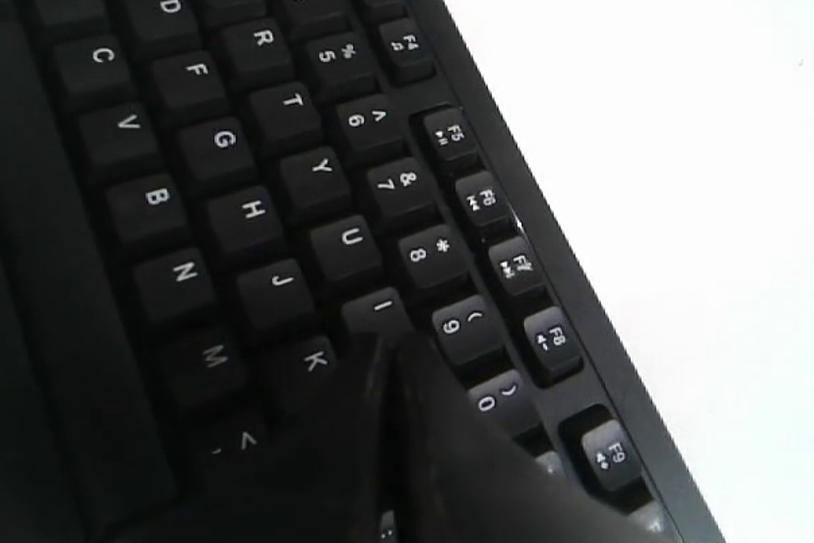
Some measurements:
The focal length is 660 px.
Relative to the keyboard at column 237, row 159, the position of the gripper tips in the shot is lower.
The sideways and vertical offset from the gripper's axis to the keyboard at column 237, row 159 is 35mm to the left and 34mm up.
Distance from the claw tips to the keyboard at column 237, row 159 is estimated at 71mm.
